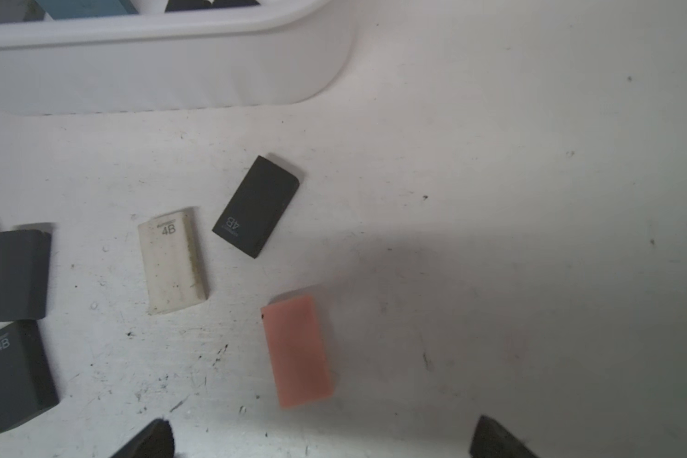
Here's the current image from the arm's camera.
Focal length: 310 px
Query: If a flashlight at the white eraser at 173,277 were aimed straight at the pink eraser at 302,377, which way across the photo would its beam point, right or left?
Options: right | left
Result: right
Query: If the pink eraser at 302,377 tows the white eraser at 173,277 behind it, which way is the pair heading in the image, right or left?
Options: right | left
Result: right
